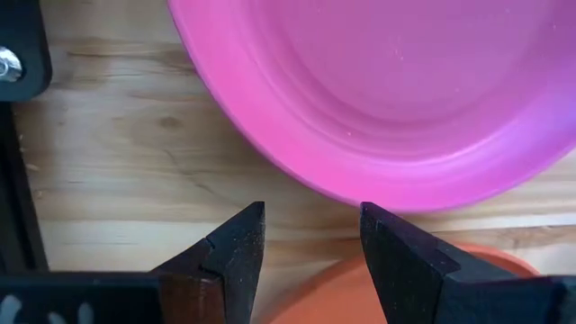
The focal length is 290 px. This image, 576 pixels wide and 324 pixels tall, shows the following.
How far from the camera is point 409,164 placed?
0.143 meters

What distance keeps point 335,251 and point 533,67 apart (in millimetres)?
138

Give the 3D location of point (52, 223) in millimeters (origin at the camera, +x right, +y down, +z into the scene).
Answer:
(-111, 28, 135)

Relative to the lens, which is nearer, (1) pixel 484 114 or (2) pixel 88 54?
(2) pixel 88 54

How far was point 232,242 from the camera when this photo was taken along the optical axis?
7.2 centimetres

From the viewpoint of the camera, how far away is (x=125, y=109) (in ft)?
0.404

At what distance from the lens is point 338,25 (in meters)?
0.123

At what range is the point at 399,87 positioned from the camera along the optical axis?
0.446ft

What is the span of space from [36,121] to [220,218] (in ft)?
0.289

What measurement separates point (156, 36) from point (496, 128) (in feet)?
0.529

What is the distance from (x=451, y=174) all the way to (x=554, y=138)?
4.7 cm

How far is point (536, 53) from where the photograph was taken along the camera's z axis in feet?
0.460

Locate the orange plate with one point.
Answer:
(351, 288)

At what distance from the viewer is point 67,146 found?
0.124m

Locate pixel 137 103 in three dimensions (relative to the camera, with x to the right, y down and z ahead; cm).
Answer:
(-6.5, -2.6, 12.3)

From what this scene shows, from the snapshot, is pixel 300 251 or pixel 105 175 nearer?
pixel 105 175

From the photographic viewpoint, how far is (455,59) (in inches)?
5.39
